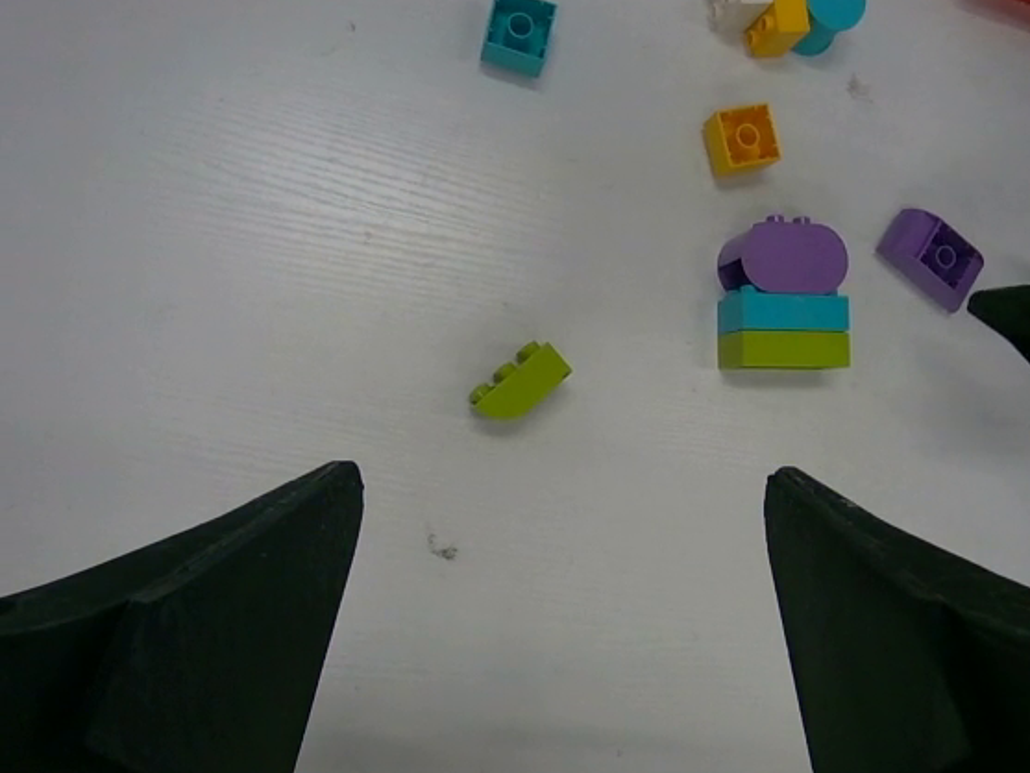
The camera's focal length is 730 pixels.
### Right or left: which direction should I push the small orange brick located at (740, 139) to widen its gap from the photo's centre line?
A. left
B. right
B

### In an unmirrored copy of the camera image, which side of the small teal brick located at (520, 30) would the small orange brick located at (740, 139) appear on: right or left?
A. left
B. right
B

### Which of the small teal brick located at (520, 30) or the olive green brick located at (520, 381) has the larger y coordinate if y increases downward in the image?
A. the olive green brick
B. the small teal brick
A

